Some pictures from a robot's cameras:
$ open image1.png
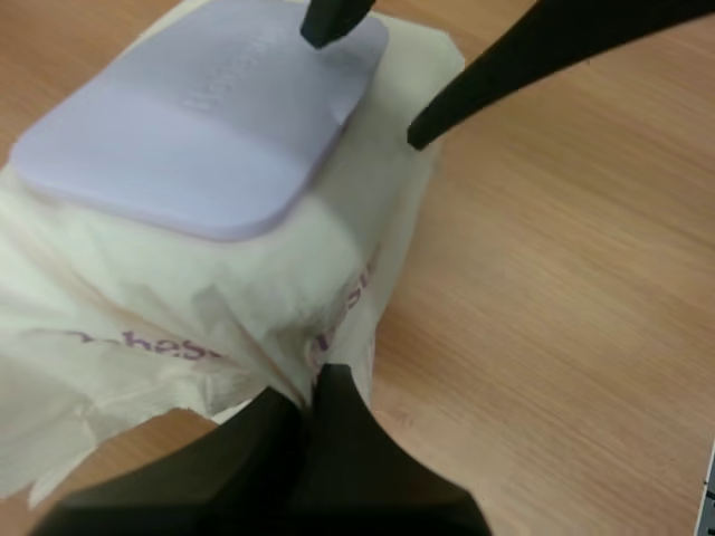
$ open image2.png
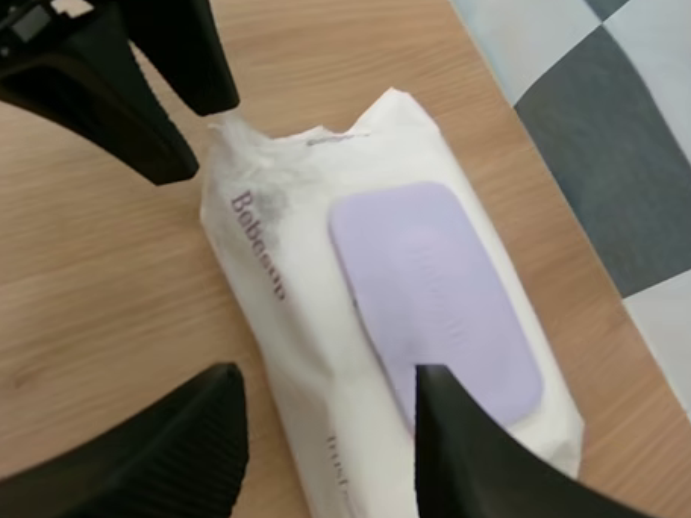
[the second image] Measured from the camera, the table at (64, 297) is 266 mm away.
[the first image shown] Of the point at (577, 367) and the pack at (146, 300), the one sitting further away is the point at (577, 367).
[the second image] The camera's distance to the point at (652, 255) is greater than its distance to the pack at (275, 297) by 109 mm.
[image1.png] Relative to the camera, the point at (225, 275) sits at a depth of 110 mm.
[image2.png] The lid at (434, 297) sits 246 mm from the camera.
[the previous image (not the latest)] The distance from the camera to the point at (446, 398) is 185 mm.
